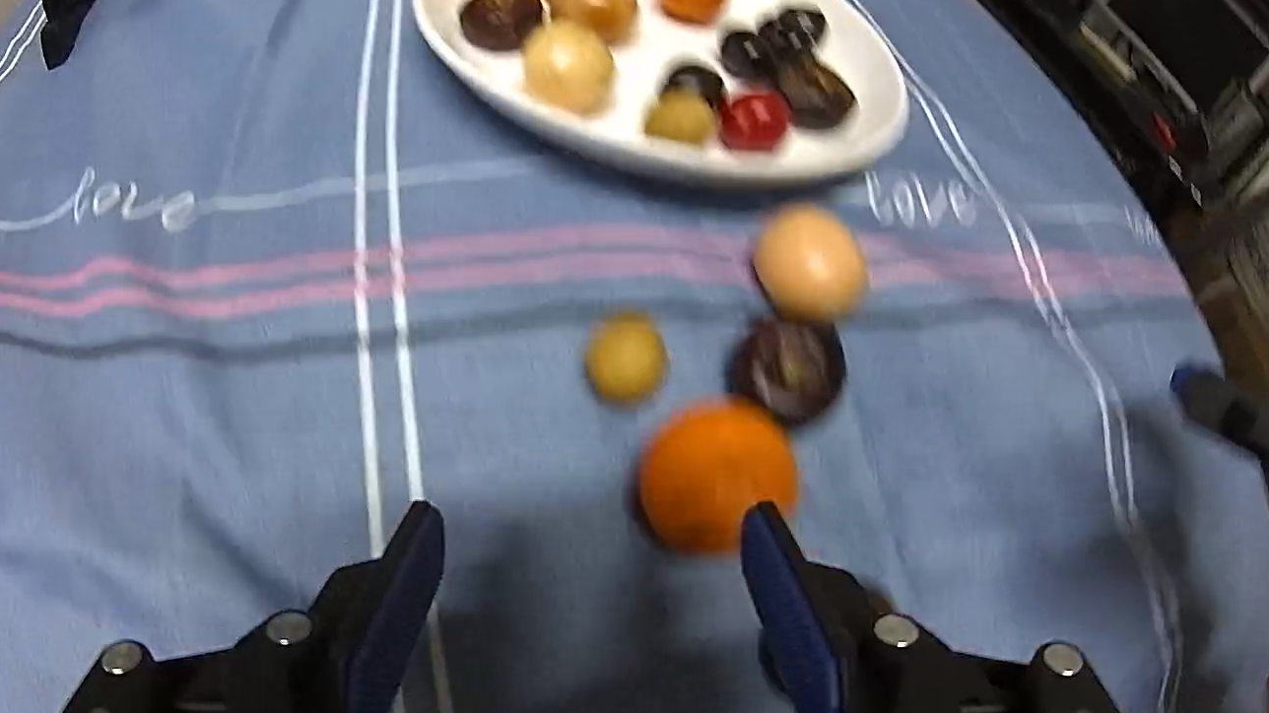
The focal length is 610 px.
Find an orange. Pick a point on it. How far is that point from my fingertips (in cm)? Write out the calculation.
Where the fingertips would meet: pixel (588, 513), depth: about 13.1 cm
Orange: pixel (718, 457), depth: about 15.8 cm
Forward = object depth - fingertip depth = 15.8 - 13.1 = 2.7 cm
Right of the fingertips: about 3.5 cm
Down from the fingertips: about -0.7 cm
Straight-line distance = sqrt(forward^2 + right^2 + down^2) = sqrt(2.7^2 + 3.5^2 + (-0.7)^2) = 4.5 cm
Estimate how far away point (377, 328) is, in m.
0.194
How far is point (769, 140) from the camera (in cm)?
23.4
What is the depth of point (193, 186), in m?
0.210
